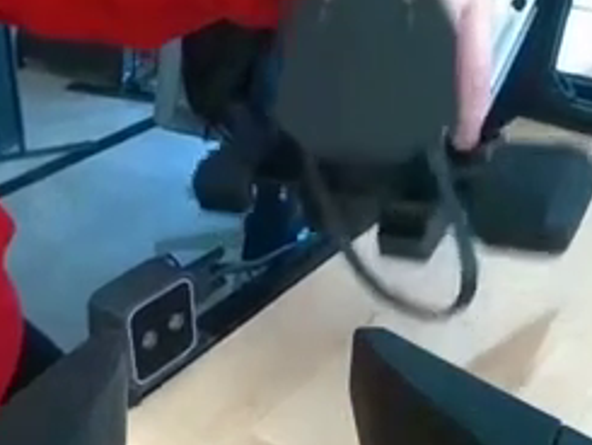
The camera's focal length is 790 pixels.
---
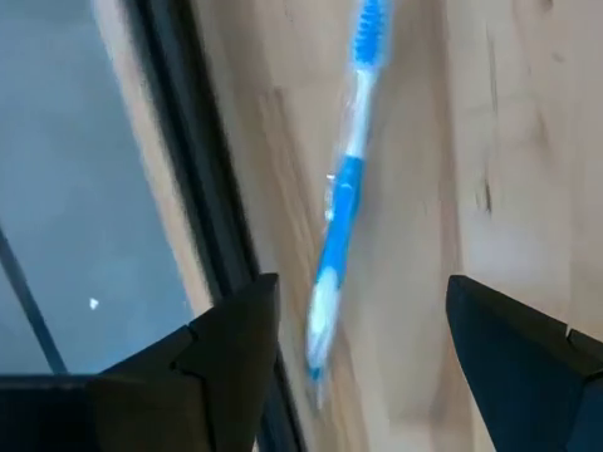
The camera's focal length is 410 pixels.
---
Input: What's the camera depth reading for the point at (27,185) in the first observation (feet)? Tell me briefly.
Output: Around 7.1 ft.
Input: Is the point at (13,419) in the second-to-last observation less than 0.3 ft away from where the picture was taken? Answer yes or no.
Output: Yes
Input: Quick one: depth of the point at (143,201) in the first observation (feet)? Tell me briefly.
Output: The point at (143,201) in the first observation sits about 6.9 ft away.
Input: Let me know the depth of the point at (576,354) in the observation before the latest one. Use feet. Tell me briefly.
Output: Looks like 1.4 ft.
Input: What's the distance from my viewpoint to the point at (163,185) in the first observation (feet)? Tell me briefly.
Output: About 7.2 ft.
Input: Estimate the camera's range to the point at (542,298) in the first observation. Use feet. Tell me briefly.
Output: 1.5 ft from the camera.
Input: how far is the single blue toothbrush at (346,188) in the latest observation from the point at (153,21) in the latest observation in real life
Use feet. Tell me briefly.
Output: I'd say 0.3 ft.
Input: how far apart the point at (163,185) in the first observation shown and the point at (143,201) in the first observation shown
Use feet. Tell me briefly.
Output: Roughly 0.3 ft in a straight line.
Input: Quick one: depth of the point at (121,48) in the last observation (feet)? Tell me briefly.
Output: About 0.6 ft from the camera.
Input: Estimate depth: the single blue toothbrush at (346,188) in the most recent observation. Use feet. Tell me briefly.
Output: Its depth is about 0.6 ft.
